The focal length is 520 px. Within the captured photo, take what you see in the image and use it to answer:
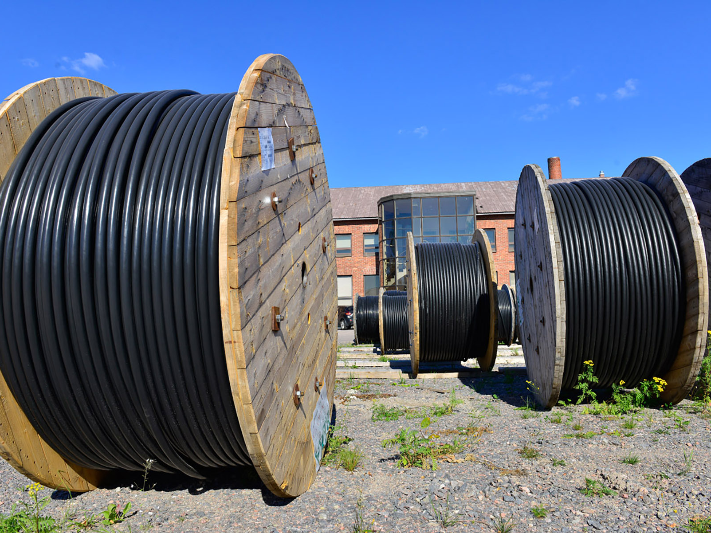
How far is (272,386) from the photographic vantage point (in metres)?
2.92

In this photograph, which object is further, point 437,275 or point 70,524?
point 437,275

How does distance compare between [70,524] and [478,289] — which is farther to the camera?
[478,289]

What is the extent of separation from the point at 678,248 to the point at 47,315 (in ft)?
18.3

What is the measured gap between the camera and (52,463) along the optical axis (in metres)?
3.42

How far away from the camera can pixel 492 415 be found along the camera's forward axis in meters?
5.62

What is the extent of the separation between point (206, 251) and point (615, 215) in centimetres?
453

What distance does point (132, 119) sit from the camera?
347 centimetres

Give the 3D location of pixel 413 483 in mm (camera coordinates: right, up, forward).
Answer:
(419, -1567, 3731)

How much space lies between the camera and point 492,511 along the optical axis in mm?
3249

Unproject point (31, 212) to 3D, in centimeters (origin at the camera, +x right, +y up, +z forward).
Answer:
(-192, 32, 306)

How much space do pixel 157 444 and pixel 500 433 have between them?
3.13m

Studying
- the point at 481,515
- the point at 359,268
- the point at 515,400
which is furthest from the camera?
the point at 359,268

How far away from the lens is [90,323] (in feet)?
9.66

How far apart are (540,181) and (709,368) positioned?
2.74m

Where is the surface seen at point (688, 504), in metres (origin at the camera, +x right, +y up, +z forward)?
(2.09, -1.49, 3.24)

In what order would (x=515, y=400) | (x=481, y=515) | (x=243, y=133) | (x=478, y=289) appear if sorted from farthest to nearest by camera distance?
1. (x=478, y=289)
2. (x=515, y=400)
3. (x=481, y=515)
4. (x=243, y=133)

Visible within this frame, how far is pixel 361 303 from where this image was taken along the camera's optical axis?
1436 centimetres

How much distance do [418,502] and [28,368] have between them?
101 inches

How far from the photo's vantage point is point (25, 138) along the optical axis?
11.3 feet

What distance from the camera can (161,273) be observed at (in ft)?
9.46

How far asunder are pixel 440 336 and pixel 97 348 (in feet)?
19.3

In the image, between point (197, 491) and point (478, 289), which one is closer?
point (197, 491)
